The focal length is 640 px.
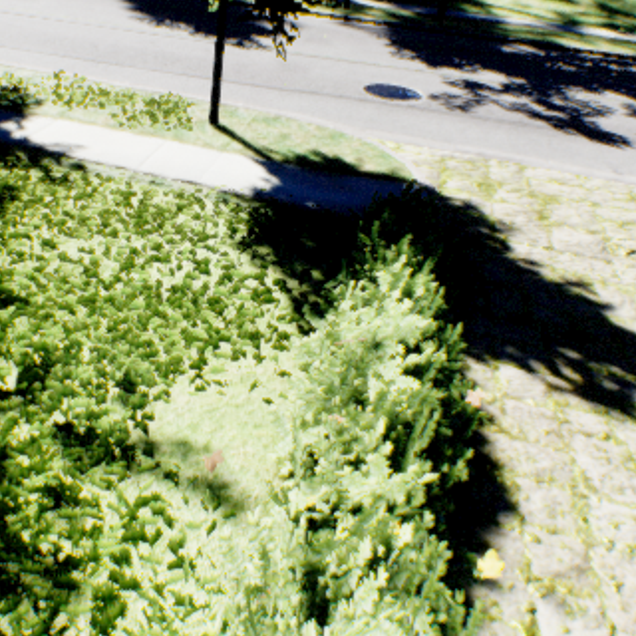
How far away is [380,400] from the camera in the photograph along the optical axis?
12.9 feet

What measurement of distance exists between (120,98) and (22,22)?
20.2 ft

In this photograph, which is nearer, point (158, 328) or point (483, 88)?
point (158, 328)

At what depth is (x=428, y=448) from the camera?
4.06 m

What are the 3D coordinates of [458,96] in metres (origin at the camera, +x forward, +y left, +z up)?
(12.58, -2.65, 4.35)

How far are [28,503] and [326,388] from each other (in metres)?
1.85

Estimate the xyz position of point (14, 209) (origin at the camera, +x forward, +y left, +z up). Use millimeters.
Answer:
(6281, 3235, 1152)

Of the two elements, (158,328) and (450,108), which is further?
(450,108)

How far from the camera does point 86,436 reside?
12.2ft

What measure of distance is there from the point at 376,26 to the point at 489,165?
952cm

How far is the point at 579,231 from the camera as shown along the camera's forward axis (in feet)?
27.3

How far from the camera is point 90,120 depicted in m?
8.91

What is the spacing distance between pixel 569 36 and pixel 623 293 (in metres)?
13.9

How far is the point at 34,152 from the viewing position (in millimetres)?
7763

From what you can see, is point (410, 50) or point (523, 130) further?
point (410, 50)

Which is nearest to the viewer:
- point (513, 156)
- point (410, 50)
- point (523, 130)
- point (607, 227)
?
point (607, 227)

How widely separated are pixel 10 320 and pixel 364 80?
33.2 ft

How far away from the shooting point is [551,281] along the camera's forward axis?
7230 mm

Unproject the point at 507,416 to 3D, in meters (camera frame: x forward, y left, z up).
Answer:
(5.01, -1.32, -0.68)

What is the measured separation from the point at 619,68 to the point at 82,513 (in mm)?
16968

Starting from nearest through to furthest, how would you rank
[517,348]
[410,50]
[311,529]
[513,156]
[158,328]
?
1. [311,529]
2. [158,328]
3. [517,348]
4. [513,156]
5. [410,50]

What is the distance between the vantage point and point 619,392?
559 centimetres

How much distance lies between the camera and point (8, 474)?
10.7ft
